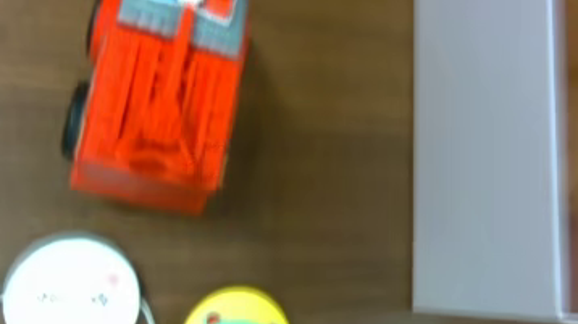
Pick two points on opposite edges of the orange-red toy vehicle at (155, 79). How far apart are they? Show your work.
Actual size ≈ 4.5 cm
Endpoints: (95, 68), (236, 96)
Size in pixels = √((236 − 95)² + (96 − 68)²) = 144 px
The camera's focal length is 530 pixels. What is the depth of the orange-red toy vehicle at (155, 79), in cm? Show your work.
Distance = focal length × actual size ÷ size in pixels = 530 × 4.5 ÷ 144 = 16.6 cm
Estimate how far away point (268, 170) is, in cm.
24.8
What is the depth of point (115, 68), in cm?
16.3
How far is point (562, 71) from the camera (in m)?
0.214
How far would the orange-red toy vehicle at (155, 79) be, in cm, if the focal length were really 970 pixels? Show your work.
Distance = focal length × actual size ÷ size in pixels = 970 × 4.5 ÷ 144 = 30.3 cm
